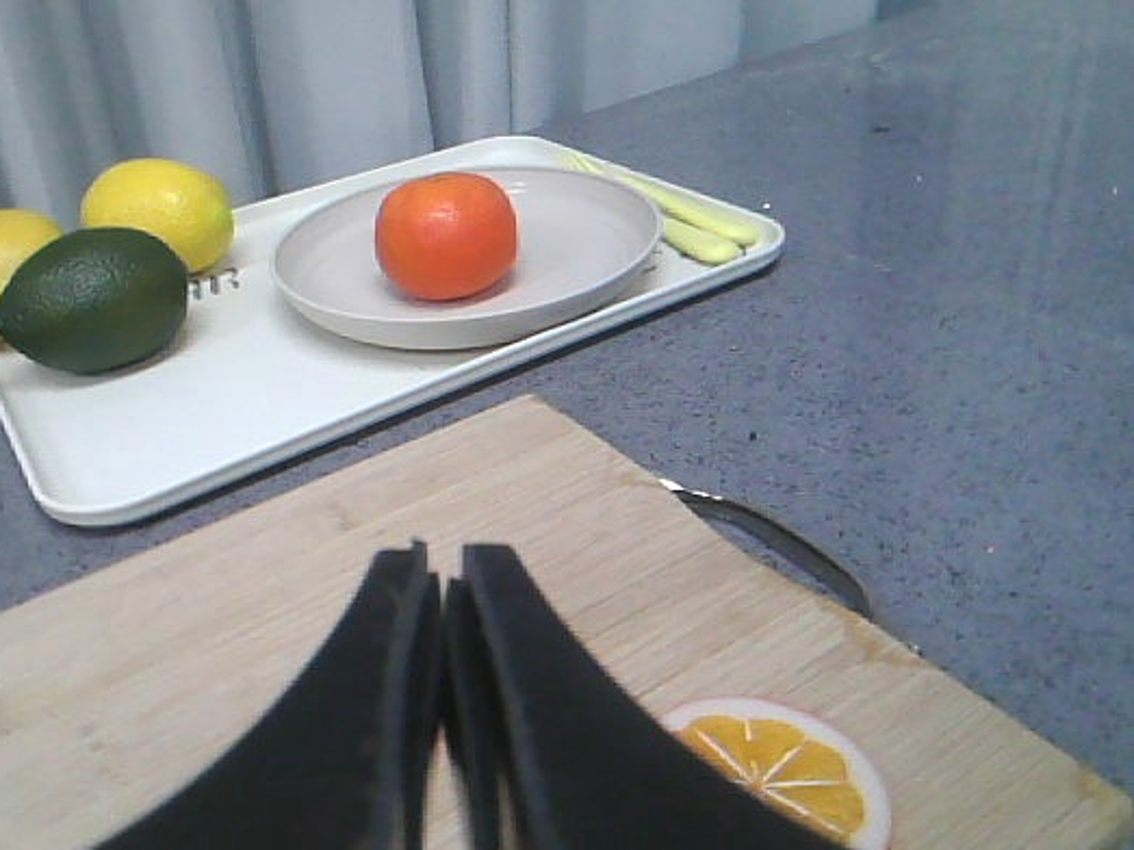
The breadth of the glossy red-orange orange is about 67 mm.
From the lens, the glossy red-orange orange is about 487 mm away.
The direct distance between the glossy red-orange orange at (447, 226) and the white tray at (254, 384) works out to 113 mm.
